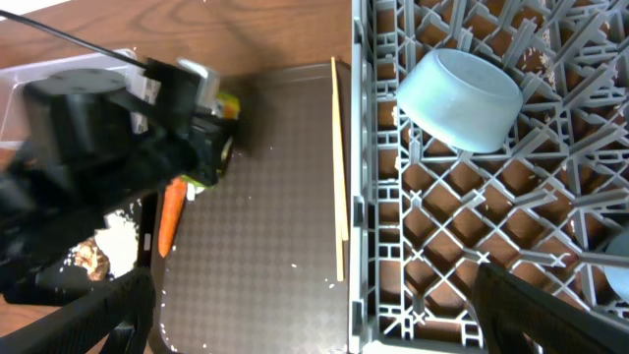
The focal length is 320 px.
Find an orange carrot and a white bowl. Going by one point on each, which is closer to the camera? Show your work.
Orange carrot: pixel (169, 216), depth: about 45.7 cm
White bowl: pixel (459, 96), depth: about 26.8 cm
Compare the depths: 26.8 < 45.7
Answer: white bowl
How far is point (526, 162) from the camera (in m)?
0.335
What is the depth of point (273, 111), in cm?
45.8
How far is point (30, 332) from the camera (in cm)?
5.7
